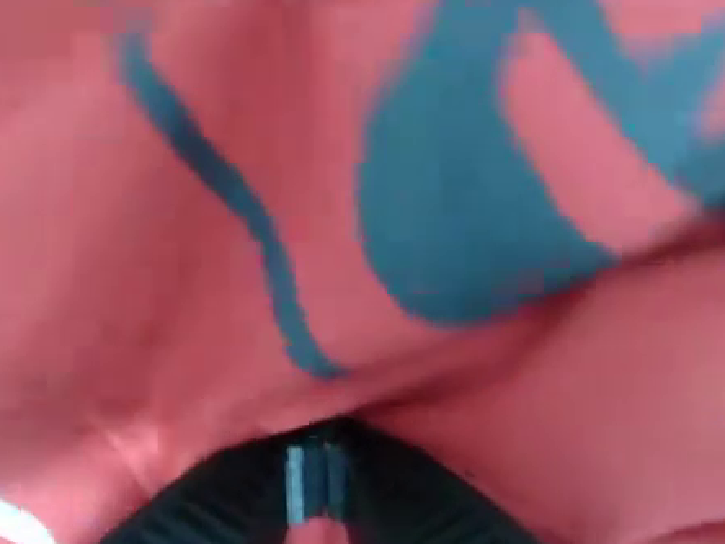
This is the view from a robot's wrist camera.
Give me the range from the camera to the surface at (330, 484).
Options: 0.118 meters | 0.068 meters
0.118 meters
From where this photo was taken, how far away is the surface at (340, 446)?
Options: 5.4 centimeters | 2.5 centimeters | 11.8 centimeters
11.8 centimeters
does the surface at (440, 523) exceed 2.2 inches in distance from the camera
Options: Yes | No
Yes
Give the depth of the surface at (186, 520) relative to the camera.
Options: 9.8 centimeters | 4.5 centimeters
9.8 centimeters
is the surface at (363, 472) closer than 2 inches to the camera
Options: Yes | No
No
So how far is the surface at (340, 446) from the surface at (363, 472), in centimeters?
0.9 centimeters
